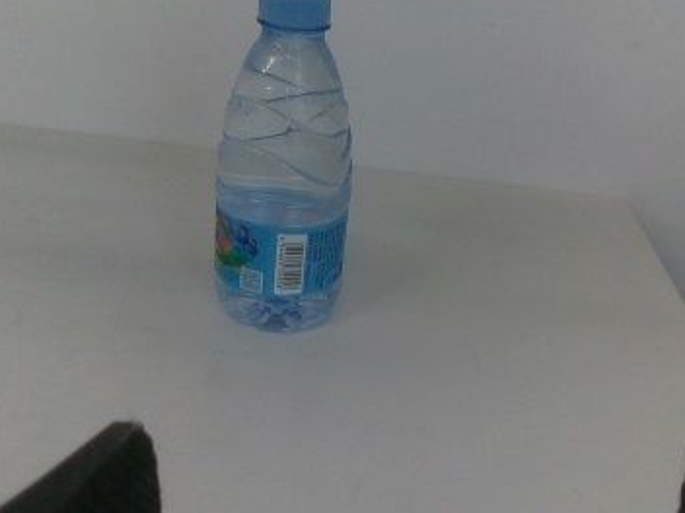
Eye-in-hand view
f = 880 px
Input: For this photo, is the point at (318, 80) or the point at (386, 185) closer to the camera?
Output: the point at (318, 80)
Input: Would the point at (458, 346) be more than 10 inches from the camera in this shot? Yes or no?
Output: yes
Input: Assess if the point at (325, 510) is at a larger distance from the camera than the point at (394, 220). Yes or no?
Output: no
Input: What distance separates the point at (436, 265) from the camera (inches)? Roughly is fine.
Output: 21 inches
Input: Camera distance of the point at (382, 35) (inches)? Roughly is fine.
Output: 24 inches
